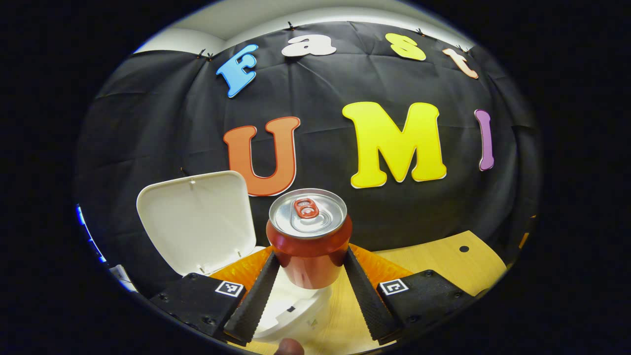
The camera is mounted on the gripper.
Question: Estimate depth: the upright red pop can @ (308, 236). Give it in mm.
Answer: About 94 mm.

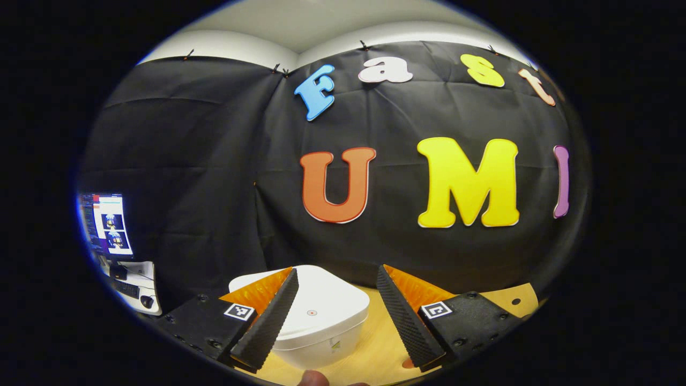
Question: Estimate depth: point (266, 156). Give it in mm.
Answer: About 707 mm.

